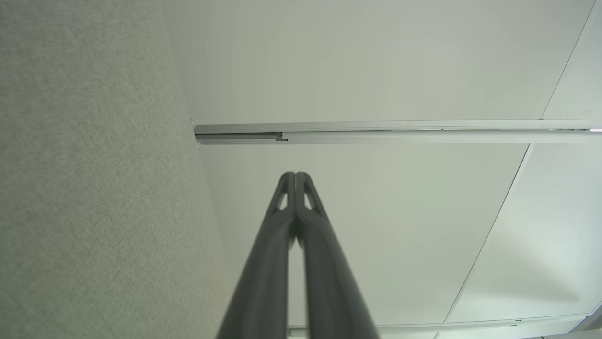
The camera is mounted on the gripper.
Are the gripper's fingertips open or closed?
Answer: Closed
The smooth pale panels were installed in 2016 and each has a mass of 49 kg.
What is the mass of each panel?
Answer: 49 kg
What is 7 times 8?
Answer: Seven times eight is 56.
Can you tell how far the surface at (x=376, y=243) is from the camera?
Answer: 899 mm
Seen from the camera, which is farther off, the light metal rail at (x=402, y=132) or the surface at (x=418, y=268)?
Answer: The surface at (x=418, y=268)
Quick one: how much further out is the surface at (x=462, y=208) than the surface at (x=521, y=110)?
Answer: 178 mm
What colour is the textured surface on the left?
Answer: Greyish beige
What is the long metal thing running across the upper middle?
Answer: Rail
